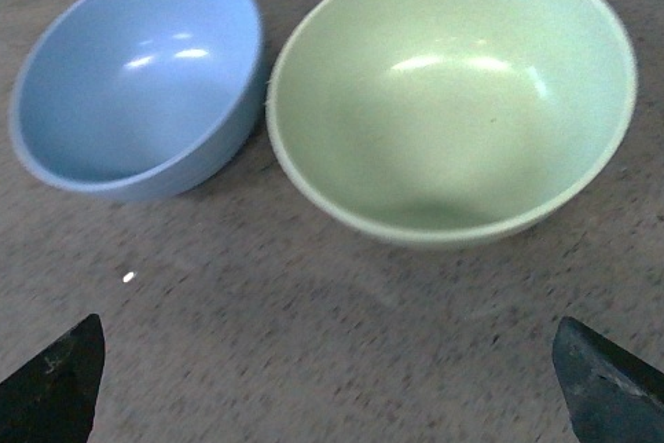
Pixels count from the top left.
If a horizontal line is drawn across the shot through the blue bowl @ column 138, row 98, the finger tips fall below it.
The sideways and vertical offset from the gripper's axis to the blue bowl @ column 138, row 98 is 0.086m to the left and 0.034m down.
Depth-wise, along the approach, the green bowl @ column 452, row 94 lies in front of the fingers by 0.180m.
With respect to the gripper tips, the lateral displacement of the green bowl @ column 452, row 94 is 0.079m to the right.
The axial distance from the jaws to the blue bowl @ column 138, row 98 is 0.229m.
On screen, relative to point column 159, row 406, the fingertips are higher.
